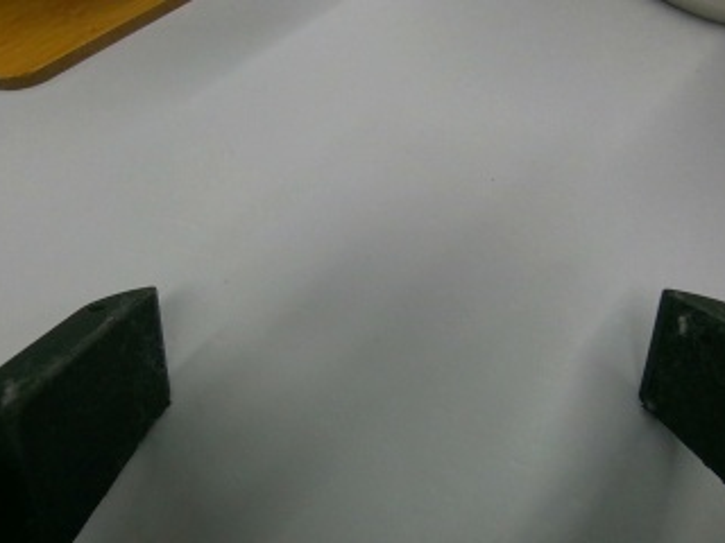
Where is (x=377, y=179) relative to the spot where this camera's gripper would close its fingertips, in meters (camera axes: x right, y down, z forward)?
(-0.006, -0.030, 0.006)

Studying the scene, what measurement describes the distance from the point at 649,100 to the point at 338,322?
0.104 metres

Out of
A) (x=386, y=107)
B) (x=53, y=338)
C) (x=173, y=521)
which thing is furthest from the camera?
(x=386, y=107)

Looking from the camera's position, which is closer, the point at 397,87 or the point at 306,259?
the point at 306,259

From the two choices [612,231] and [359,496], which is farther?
[612,231]

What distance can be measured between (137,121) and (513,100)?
0.327ft

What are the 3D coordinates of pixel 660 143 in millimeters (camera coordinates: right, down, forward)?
(76, -33, 125)

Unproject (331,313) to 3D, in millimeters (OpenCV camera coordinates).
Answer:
(-6, 9, 104)

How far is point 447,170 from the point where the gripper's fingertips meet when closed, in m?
0.035

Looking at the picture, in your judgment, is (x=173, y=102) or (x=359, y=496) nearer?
(x=359, y=496)

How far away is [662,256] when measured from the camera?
110mm

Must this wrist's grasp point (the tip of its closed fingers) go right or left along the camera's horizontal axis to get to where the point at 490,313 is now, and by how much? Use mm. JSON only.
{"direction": "right", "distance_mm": 18}

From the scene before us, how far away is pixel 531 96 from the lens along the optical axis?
0.132m

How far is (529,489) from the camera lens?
0.088 metres

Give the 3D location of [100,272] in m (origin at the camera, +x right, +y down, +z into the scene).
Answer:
(-0.058, 0.000, 0.108)

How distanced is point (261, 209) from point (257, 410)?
4.7cm

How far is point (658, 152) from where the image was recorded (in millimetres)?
123

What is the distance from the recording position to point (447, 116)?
12.9cm

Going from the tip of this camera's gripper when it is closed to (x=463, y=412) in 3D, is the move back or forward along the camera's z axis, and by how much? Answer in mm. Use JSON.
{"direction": "back", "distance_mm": 19}

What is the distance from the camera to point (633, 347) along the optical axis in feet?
0.330

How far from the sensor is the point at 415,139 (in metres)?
0.126

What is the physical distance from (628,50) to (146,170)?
0.137m

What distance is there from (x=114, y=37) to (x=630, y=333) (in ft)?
0.510

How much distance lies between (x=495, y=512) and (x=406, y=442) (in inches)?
0.76

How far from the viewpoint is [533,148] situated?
124 mm

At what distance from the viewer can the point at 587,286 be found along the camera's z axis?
0.107 metres

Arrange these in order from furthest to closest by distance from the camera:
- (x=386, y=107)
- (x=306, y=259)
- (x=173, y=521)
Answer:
(x=386, y=107)
(x=306, y=259)
(x=173, y=521)
